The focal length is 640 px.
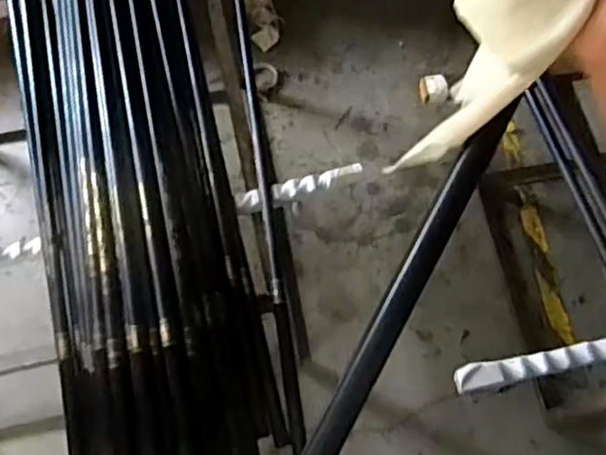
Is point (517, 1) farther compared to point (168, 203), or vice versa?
point (168, 203)

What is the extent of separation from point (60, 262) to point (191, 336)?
0.226 metres

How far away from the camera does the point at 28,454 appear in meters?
1.251

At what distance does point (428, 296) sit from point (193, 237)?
24.60 inches

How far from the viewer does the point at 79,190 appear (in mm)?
858

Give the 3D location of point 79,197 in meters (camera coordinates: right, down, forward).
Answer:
(-0.294, -0.041, 0.859)

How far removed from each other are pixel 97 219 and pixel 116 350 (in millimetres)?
171

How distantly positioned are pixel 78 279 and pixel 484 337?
78.7cm

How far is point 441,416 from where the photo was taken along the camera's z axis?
1.242 metres

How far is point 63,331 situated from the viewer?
33.02 inches

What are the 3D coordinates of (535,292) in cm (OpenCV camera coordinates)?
(46.7, 12.9, 128.0)

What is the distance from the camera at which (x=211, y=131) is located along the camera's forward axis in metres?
0.925

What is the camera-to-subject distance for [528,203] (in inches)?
53.19

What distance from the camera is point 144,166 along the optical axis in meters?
0.840

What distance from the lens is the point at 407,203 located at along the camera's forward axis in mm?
1394

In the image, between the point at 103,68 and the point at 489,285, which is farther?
the point at 489,285

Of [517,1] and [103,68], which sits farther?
[103,68]

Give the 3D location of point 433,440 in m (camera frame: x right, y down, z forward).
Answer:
(0.248, 0.401, 1.233)

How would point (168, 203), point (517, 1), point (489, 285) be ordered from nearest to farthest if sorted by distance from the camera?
point (517, 1), point (168, 203), point (489, 285)

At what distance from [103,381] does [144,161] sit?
0.905ft

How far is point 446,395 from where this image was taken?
1244 millimetres

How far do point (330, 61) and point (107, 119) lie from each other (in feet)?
2.449

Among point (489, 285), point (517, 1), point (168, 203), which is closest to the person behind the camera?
point (517, 1)
